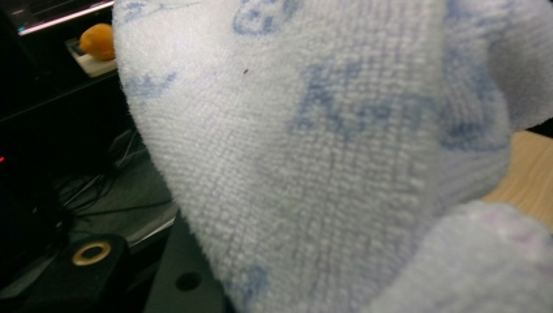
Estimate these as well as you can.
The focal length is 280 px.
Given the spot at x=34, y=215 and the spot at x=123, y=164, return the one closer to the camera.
the spot at x=34, y=215
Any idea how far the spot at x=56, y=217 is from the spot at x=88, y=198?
0.22 m
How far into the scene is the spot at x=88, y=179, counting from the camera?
1.70 m
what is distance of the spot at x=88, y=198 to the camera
1.58 m
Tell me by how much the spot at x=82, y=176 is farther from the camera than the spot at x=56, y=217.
0.36 m
